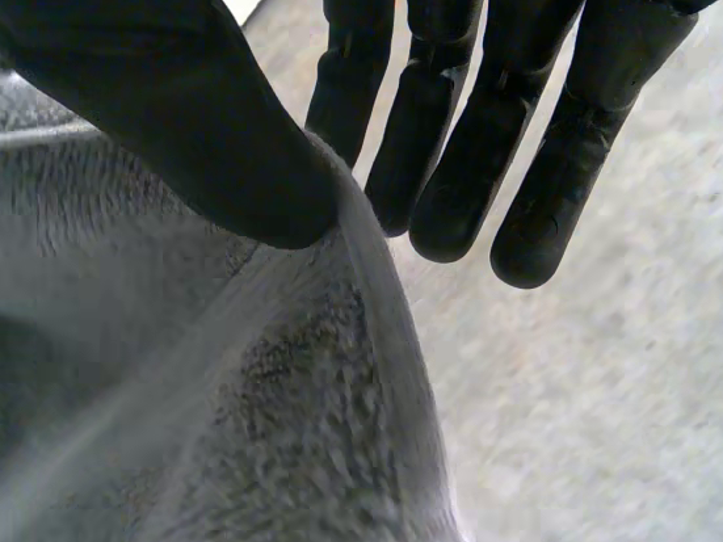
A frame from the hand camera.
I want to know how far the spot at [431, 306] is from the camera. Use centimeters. 69.9 cm
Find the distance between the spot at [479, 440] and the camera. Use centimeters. 64.4 cm
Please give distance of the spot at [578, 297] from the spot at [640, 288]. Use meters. 0.070 m
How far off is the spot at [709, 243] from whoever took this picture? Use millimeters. 575 mm
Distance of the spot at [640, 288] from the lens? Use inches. 23.5 in
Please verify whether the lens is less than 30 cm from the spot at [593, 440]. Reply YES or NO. NO
